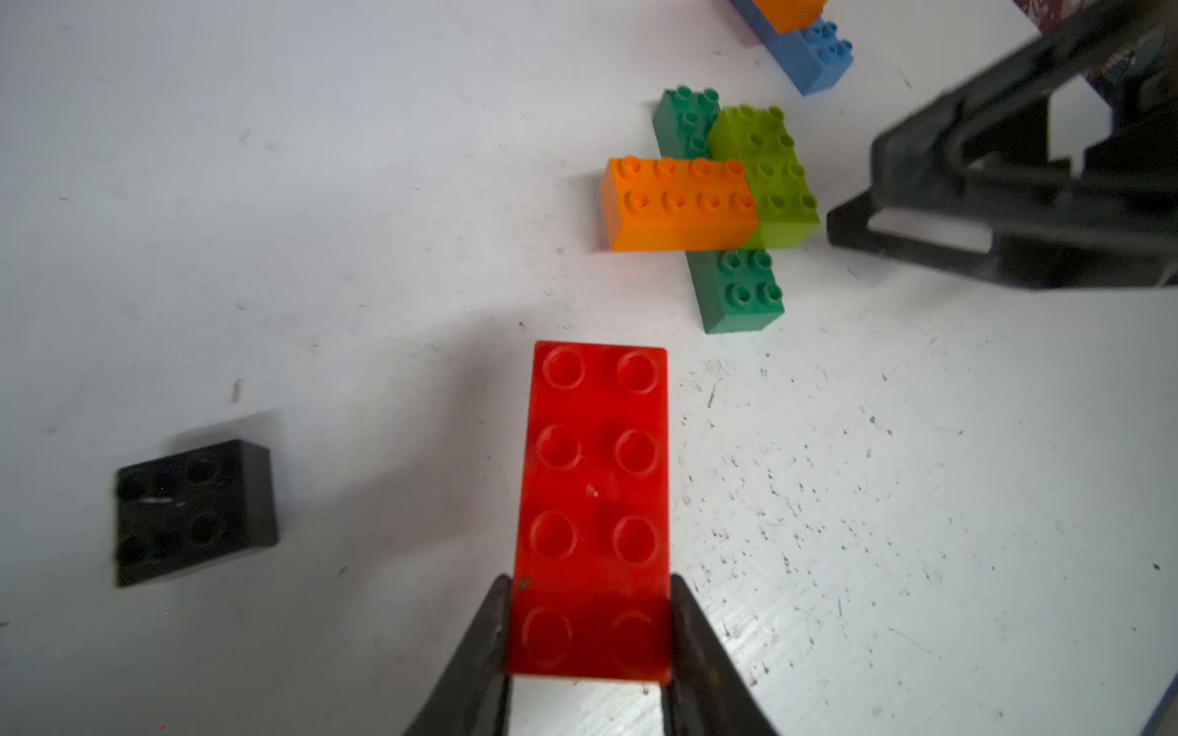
- To set a block down between the square black brick at 194,499 and the red lego brick at 591,594 in the image, which side of the red lego brick at 591,594 should it go on, right or left?
= left
- If the orange brick at 677,205 and the red lego brick at 591,594 were slid sideways until both sat on one line of sight from the camera, which would block the view of the other, the orange brick at 677,205 or the red lego brick at 591,594?
= the red lego brick
- After applying np.flipud to the image, which would appear higher, the dark green brick at 738,292 or the red lego brick at 591,594?
= the red lego brick
- With y pointing up, when moving the mouse from the red lego brick at 591,594 to the orange brick at 677,205, is the vertical offset negative or positive?
= positive
- Moving the red lego brick at 591,594 and the dark green brick at 738,292 only sideways so that one eclipses the other as seen from the camera, which gets eclipsed, the red lego brick at 591,594 or the dark green brick at 738,292?
= the dark green brick
- With fake shallow focus locked on the nearest part of the scene, which of the dark green brick at 738,292 or the square black brick at 194,499 would look softer?
= the dark green brick
